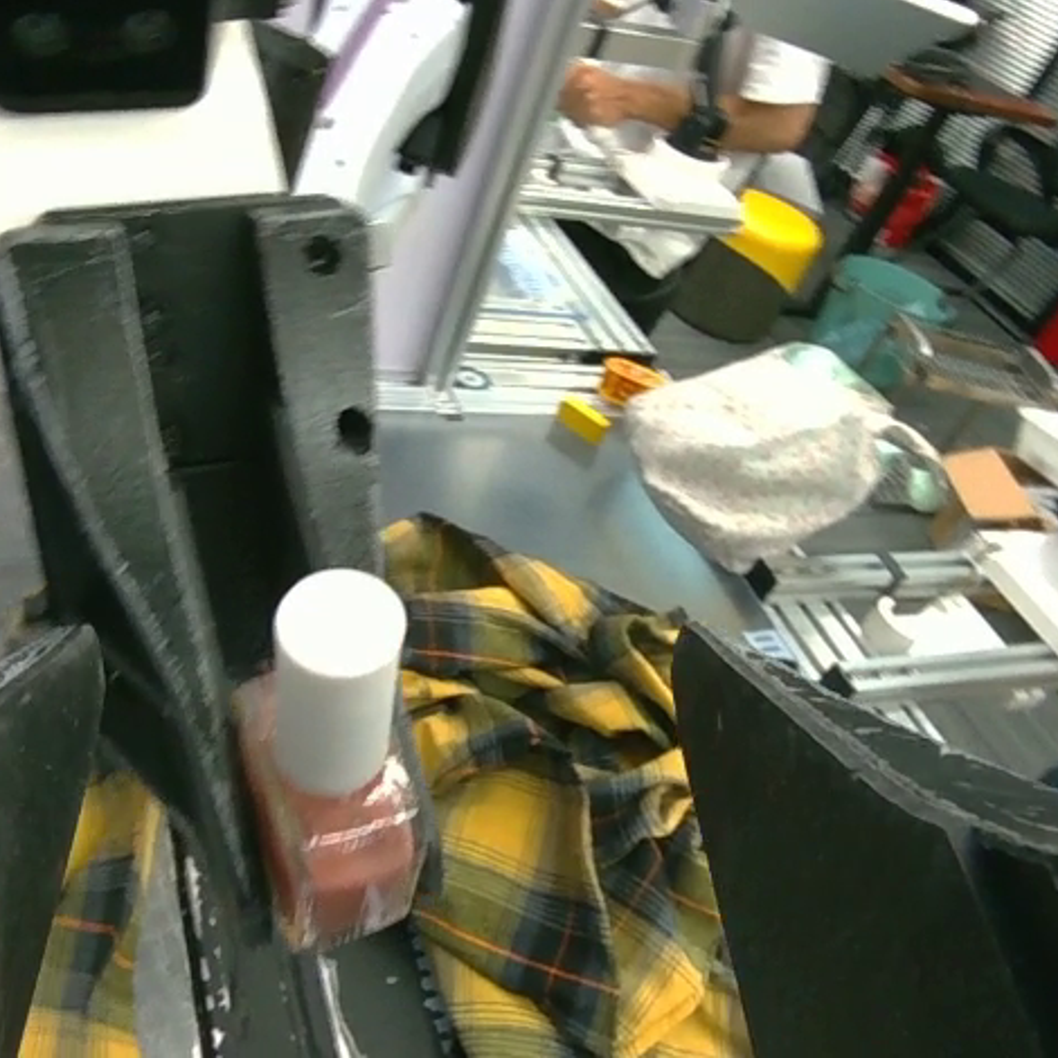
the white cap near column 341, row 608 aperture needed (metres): 0.015
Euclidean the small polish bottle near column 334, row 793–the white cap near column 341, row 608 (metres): 0.031
